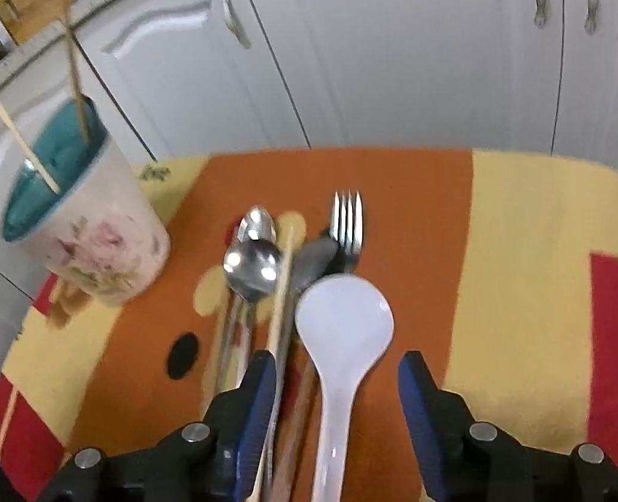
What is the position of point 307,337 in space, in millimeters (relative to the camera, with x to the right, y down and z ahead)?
(-1, 46, 195)

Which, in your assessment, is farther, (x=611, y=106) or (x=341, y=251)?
(x=611, y=106)

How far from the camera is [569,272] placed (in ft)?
0.605

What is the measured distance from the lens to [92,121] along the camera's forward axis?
8.66 inches

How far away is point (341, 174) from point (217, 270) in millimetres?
124

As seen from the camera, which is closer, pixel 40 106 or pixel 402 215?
pixel 402 215

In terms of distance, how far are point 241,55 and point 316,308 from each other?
0.534 meters

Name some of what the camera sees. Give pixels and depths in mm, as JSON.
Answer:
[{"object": "white spoon", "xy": [341, 353], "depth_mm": 191}, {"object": "wooden chopstick", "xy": [277, 322], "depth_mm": 216}, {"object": "fork", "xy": [347, 217], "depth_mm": 254}, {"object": "patterned table", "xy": [525, 262], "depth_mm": 199}]

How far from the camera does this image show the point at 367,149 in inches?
12.11

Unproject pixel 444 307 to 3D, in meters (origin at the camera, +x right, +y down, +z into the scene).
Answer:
(0.078, 0.032, 0.201)

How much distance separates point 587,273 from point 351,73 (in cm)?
47.8

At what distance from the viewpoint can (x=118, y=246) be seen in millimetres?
254

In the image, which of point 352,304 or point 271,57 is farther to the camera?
point 271,57

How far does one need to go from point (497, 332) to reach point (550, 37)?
437 millimetres

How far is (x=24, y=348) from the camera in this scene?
0.309m

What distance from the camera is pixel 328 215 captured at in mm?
275

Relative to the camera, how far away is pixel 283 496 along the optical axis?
16.0cm

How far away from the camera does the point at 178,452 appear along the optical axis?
0.070m
